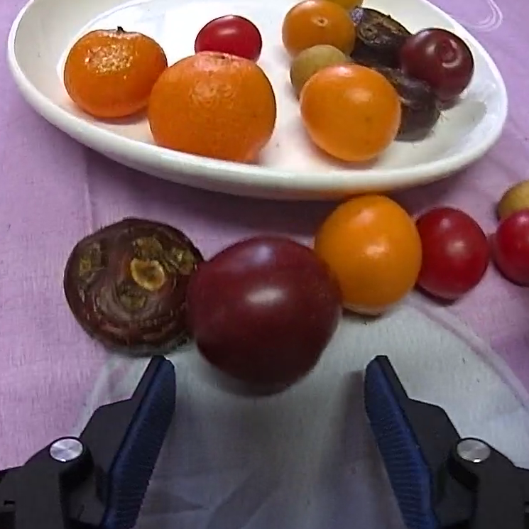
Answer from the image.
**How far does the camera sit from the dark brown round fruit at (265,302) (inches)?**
4.0

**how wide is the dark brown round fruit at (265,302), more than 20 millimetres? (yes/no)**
yes

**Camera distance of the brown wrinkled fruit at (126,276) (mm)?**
117

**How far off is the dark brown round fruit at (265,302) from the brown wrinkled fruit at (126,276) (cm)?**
4.1

